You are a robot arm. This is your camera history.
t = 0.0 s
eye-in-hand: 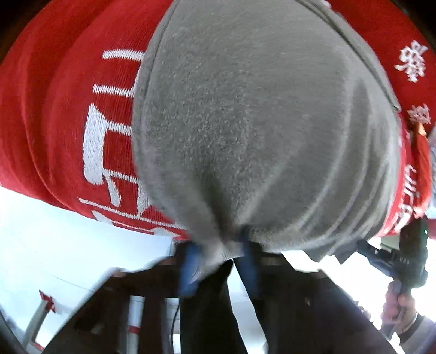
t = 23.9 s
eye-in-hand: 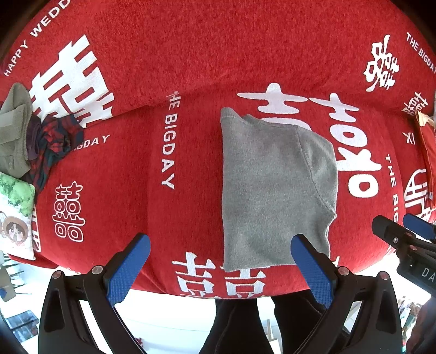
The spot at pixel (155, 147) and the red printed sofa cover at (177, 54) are 225 mm apart.
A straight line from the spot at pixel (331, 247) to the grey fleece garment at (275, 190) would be 197 mm long.
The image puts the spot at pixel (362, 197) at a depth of 292 mm.
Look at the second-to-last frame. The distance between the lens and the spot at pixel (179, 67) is 62 mm.
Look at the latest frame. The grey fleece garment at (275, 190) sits 265 mm from the camera.
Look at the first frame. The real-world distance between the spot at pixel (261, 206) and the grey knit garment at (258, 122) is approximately 53 mm.
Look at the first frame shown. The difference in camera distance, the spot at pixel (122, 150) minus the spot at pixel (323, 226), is -40 mm.
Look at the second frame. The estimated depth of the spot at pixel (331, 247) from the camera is 286 mm.
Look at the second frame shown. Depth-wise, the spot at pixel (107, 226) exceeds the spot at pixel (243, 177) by 63 mm.
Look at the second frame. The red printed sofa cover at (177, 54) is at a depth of 255 mm.
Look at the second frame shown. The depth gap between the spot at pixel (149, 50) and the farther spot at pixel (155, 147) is 140 mm.
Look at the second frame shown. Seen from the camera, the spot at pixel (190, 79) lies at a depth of 311 mm.
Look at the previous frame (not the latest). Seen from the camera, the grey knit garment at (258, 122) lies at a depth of 80 mm.
